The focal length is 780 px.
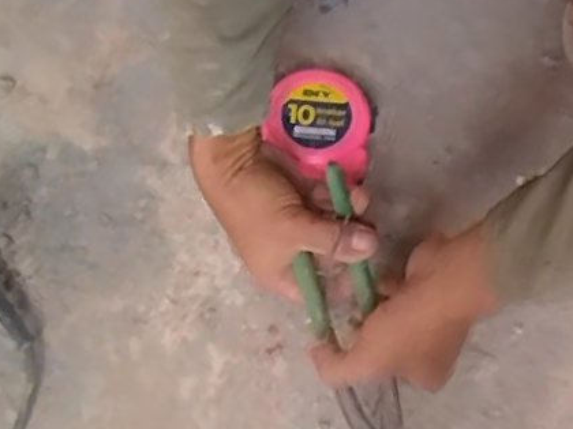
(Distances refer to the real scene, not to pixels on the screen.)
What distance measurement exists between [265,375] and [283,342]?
2.7 cm

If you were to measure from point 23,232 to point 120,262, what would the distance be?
0.08m

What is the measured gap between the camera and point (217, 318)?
0.59m

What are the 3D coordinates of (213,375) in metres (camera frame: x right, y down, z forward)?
(-0.053, 0.117, 0.580)

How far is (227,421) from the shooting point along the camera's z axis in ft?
1.88

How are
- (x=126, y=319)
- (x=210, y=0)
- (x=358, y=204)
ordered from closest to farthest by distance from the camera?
1. (x=210, y=0)
2. (x=358, y=204)
3. (x=126, y=319)

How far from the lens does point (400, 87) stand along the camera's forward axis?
2.130 ft

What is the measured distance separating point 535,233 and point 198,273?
296 mm

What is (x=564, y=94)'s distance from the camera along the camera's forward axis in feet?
2.12

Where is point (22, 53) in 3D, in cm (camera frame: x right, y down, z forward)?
(-22.3, -13.6, 67.6)

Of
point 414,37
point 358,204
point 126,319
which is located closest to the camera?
point 358,204

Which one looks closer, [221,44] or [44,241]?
[221,44]

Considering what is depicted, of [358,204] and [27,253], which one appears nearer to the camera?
[358,204]

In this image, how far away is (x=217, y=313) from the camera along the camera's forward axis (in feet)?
1.95

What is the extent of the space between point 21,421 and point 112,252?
5.36 inches

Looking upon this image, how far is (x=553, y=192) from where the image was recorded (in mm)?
388

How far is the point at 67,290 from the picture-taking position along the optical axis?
1.982 ft

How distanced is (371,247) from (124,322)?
0.21 metres

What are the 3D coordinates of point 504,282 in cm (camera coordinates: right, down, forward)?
(11.3, 3.5, 40.2)

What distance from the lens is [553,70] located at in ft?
2.13

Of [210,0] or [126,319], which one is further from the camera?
[126,319]

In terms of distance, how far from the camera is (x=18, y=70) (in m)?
0.67

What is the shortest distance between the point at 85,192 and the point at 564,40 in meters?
0.41
